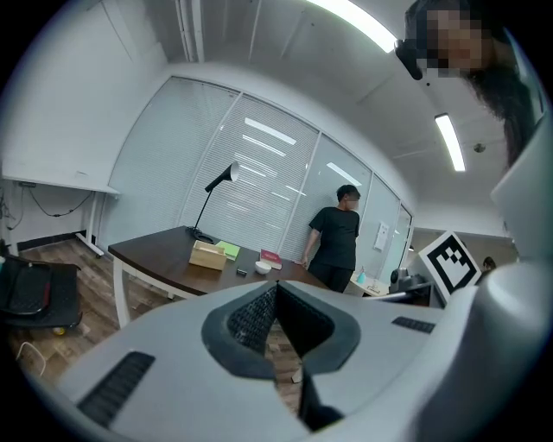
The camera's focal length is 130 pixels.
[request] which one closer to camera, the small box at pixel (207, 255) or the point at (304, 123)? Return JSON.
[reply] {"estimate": "small box at pixel (207, 255)"}
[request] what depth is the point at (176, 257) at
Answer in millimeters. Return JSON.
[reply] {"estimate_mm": 497}
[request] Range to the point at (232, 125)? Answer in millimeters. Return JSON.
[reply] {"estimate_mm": 1176}
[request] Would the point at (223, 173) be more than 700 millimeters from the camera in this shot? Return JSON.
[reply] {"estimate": true}
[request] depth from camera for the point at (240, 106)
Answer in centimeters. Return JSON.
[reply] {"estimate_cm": 118.0}
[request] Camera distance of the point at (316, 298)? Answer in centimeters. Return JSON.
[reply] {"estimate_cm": 7.7}
